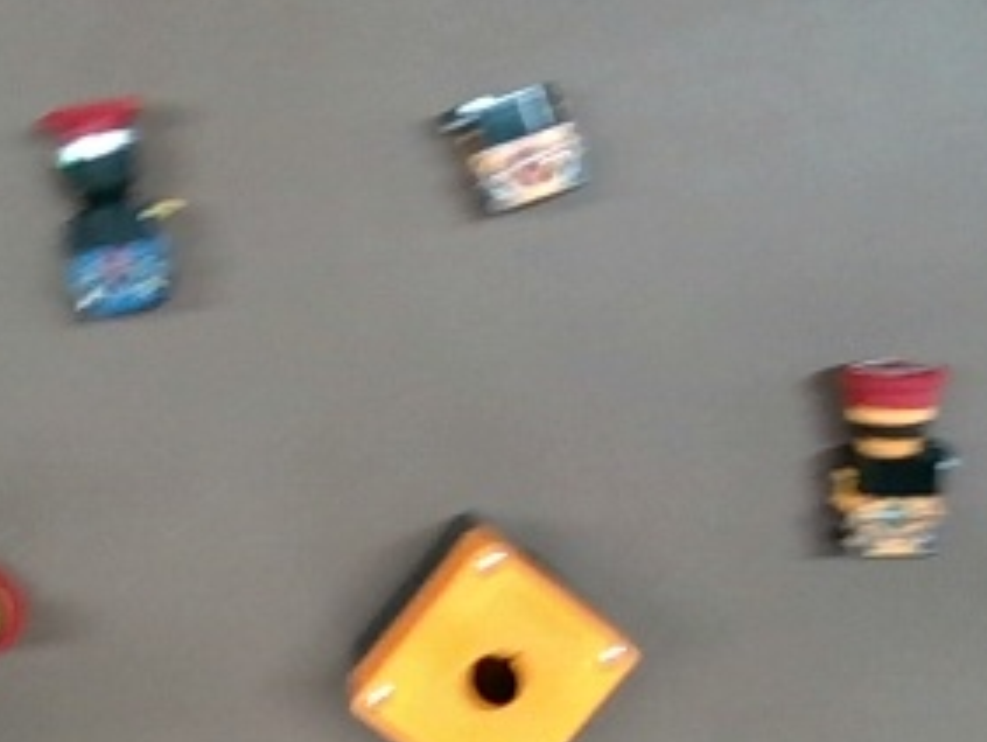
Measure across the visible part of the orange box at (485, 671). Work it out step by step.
True size ≈ 7.9 cm
Edge pixels: (401, 601), (568, 740)
Size in the image = √((568 − 401)² + (740 − 601)²) = 217 px
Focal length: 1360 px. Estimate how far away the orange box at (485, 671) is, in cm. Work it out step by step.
Depth = focal length × true size ÷ size in the image = 1360 × 7.9 ÷ 217 = 49.5 cm
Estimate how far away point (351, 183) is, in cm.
52.8
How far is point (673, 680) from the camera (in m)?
0.560
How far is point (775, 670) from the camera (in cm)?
56.0
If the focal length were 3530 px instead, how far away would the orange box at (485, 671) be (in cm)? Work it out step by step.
Depth = focal length × true size ÷ size in the image = 3530 × 7.9 ÷ 217 = 128.5 cm
